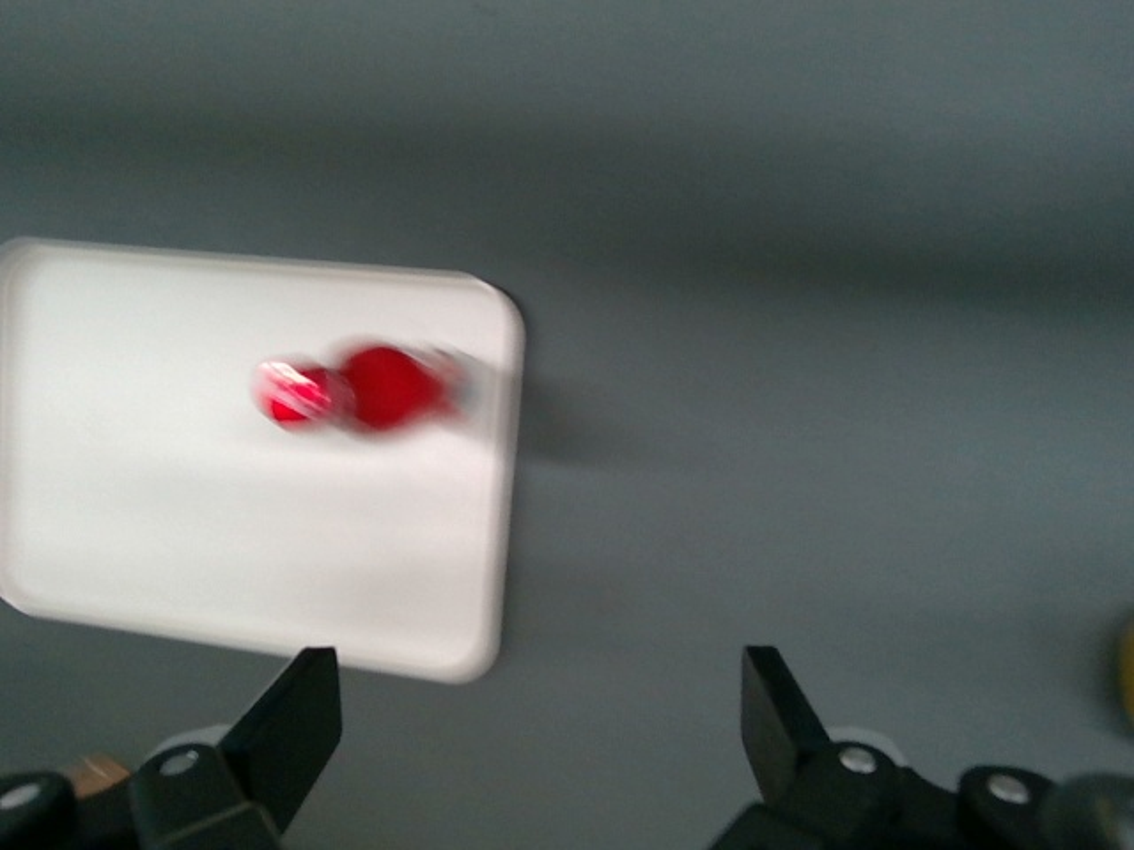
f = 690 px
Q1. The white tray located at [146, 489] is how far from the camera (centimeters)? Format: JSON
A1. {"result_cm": 44.0}

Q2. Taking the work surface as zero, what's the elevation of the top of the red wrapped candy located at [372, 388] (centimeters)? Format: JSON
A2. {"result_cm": 10.1}

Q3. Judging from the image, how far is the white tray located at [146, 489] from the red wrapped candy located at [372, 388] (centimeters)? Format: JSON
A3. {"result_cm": 20.6}

